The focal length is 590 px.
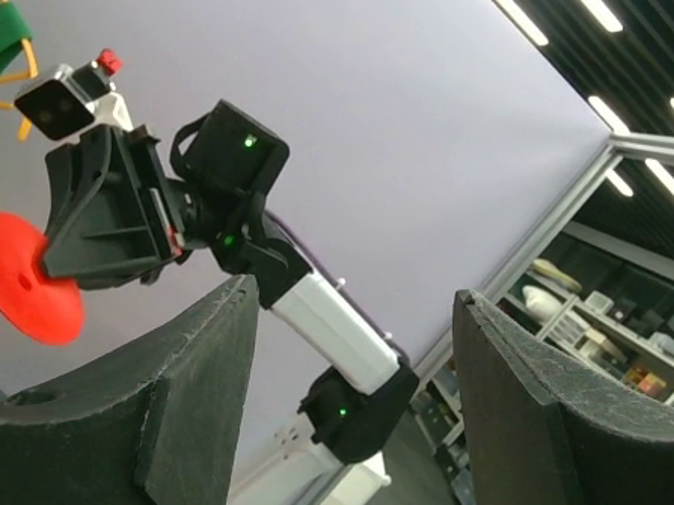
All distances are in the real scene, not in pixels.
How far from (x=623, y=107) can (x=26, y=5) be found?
3622mm

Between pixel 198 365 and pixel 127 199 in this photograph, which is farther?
pixel 127 199

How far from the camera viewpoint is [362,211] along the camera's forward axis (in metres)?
0.92

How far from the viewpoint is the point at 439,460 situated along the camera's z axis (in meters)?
4.94

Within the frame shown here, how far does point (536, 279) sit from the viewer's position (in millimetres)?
5331

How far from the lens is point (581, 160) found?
3.182 ft

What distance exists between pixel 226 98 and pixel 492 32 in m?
0.41

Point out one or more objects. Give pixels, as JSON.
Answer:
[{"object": "red glass", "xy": [21, 281]}]

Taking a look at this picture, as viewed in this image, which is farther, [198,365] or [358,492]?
[358,492]

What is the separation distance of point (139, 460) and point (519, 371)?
54mm

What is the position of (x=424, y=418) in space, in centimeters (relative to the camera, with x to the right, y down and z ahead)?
(80.1, 150.9, 544.4)

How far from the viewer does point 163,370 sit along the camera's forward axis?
87 mm

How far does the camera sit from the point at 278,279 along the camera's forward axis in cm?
51.2

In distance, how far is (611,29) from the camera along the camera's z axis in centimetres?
292.0

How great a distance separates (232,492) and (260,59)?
56.2 cm

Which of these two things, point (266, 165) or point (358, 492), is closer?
point (266, 165)

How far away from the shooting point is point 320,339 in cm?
56.8

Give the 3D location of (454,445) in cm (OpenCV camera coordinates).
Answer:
(96.6, 157.7, 488.6)
